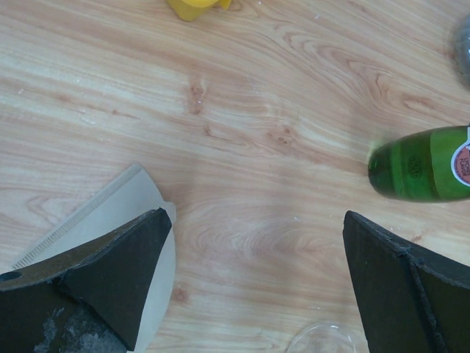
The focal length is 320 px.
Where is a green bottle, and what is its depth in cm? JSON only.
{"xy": [455, 163], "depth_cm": 24.5}
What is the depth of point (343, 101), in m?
0.334
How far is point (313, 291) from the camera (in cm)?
30.7
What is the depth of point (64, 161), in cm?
24.0
